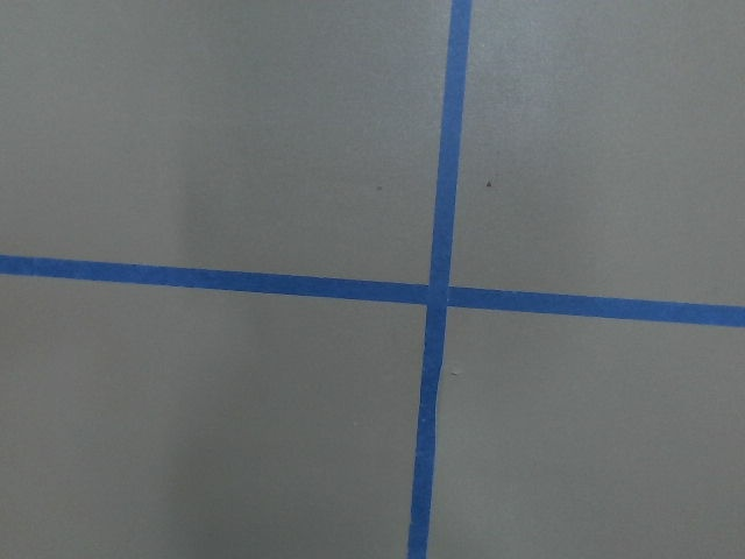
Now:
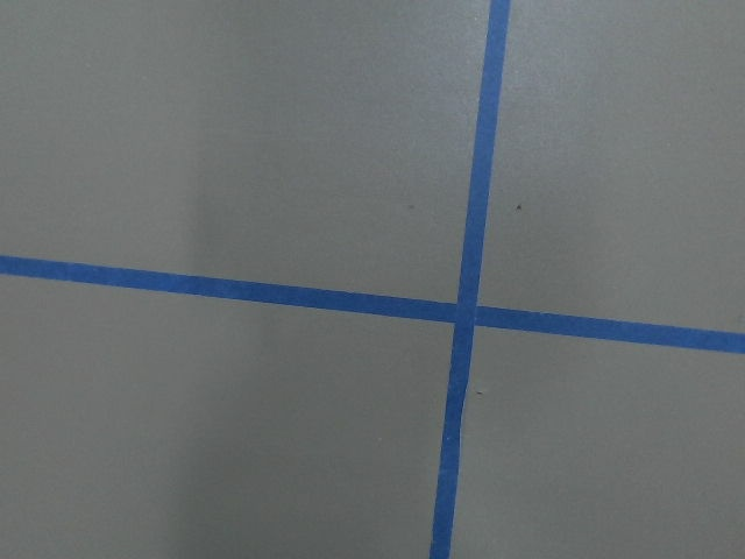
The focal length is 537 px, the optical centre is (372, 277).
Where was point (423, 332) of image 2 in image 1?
[395, 315]
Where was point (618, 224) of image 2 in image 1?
[590, 198]
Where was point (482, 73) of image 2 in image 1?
[447, 48]
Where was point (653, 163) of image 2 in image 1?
[624, 135]
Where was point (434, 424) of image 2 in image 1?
[410, 406]
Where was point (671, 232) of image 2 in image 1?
[643, 205]
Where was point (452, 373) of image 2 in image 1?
[426, 355]
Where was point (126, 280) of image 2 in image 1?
[95, 272]
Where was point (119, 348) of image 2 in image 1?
[92, 341]
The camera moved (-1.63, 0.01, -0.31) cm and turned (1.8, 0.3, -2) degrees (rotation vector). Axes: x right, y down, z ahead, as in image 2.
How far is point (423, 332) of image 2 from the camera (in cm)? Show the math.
Same point in image 1: (395, 315)
Lens distortion: small
Corrected for the turn = (395, 315) rotated by (-1.8, -0.3, 2) degrees = (391, 333)
Disparity in x = 391 − 423 = -32 px
Pixels from centre = 391 − 372 = 19 px
Depth = (focal length × move right − pixels from centre × move ahead) / disparity = (537 × (-1.63) − 19 × (-0.31)) / (-32) = (-875.31 − (-5.89)) / (-32) = -869.42 / (-32) = 27.2 cm
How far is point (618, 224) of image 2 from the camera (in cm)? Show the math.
Same point in image 1: (590, 198)
Lens distortion: small
Corrected for the turn = (590, 198) rotated by (-1.8, -0.3, 2) degrees = (588, 223)
Disparity in x = 588 − 618 = -30 px
Pixels from centre = 588 − 372 = 216 px
Depth = (focal length × move right − pixels from centre × move ahead) / disparity = (537 × (-1.63) − 216 × (-0.31)) / (-30) = (-875.31 − (-66.96)) / (-30) = -808.35 / (-30) = 26.9 cm
